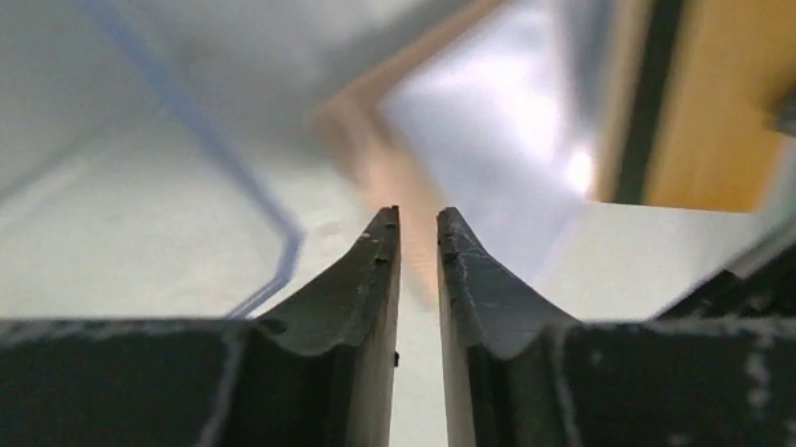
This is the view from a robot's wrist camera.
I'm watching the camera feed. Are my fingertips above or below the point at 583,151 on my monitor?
The fingertips appear below the point at 583,151 in the shot.
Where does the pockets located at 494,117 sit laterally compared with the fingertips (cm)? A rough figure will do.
2 centimetres right, approximately.
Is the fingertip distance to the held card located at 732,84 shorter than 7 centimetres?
no
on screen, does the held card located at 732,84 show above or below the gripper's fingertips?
The held card located at 732,84 appears above the gripper's fingertips in the camera image.
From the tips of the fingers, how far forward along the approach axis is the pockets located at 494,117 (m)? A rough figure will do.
Close to 0.04 metres.
